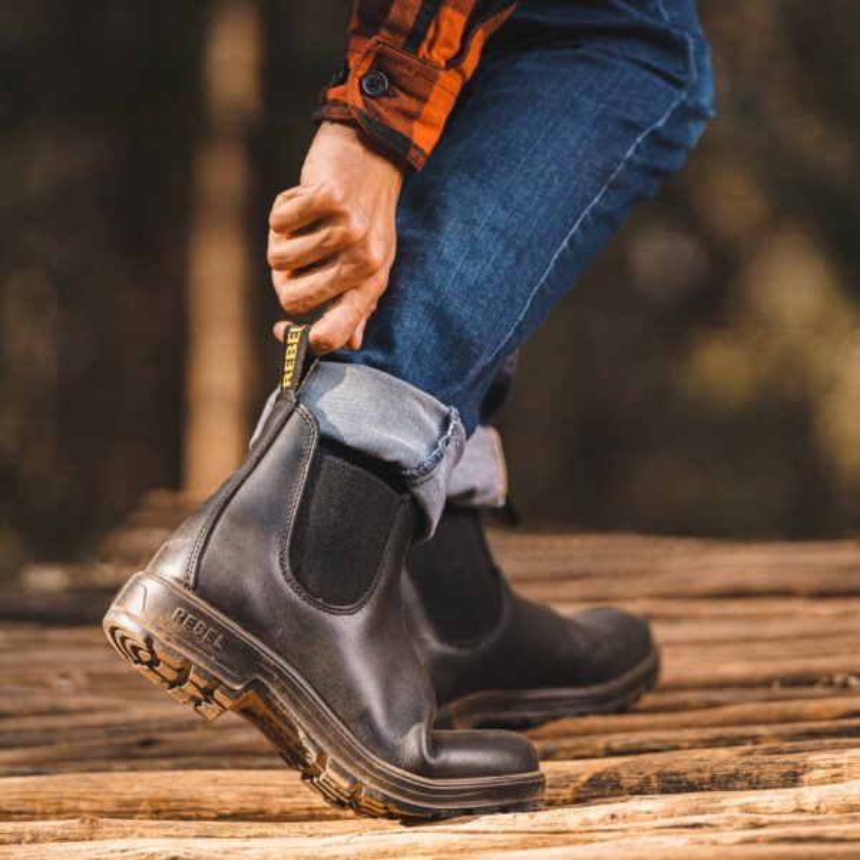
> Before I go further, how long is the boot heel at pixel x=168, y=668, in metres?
Best guess, 0.089 metres.
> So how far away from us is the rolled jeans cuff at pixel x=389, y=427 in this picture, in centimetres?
117.2 centimetres, roughly.
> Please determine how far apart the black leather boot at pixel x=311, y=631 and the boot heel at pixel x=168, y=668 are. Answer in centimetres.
About 8.8 centimetres, straight-line.
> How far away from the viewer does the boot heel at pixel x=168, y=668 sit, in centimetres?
Somewhere near 115.0 centimetres.
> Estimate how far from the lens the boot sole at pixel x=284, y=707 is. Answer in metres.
1.162 metres, roughly.
